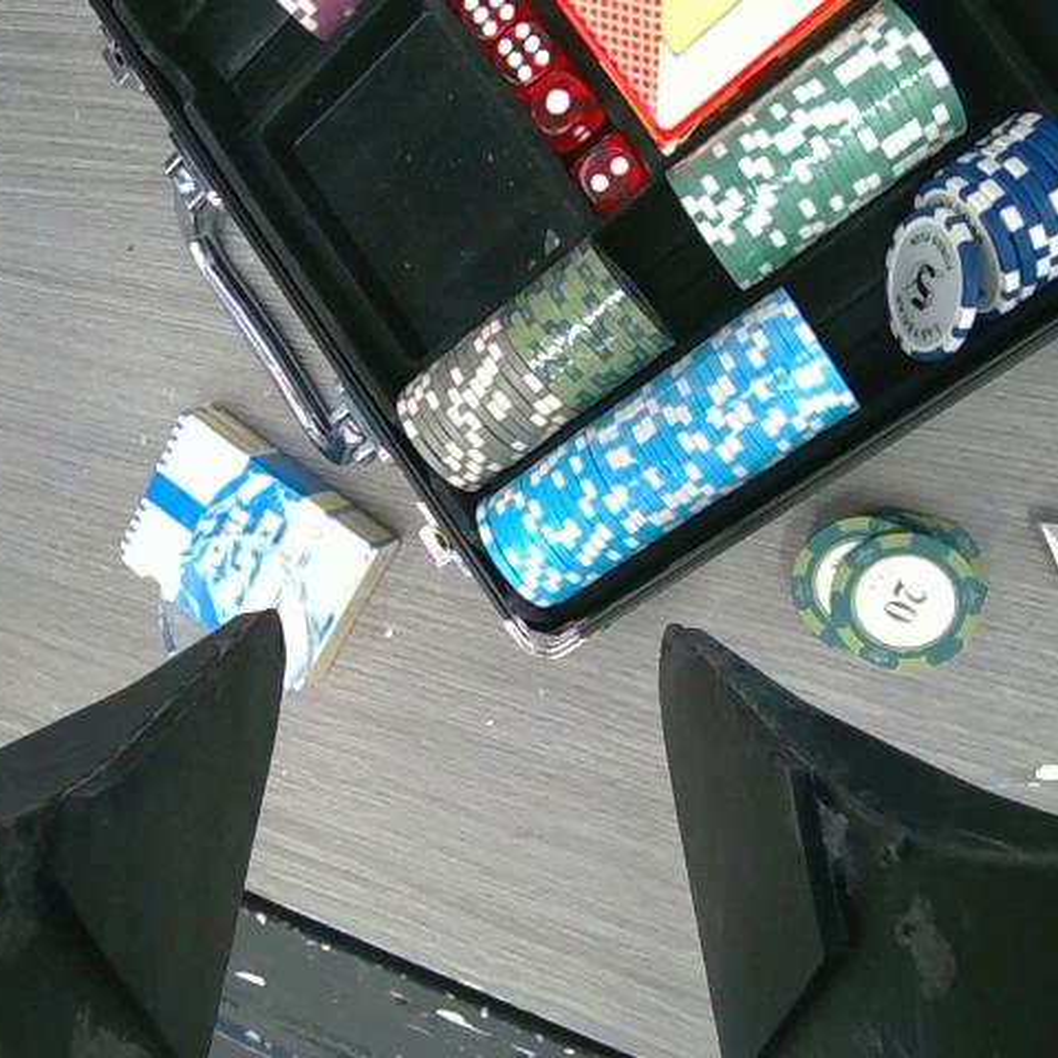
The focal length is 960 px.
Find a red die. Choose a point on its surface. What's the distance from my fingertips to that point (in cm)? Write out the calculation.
Where the fingertips would meet: pixel (464, 640), depth ≈ 14.9 cm
Red die: pixel (565, 109), depth ≈ 27.7 cm
Forward = object depth − fingertip depth = 27.7 − 14.9 = 12.8 cm
Right of the fingertips ≈ 2.7 cm
Down from the fingertips ≈ -14.0 cm
Straight-line distance = √(forward² + right² + down²) = √(12.8² + 2.7² + (-14.0)²) = 19.2 cm
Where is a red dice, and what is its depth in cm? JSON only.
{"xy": [527, 56], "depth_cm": 27.8}
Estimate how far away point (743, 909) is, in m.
0.10
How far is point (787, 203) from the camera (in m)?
0.24
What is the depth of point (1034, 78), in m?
0.23
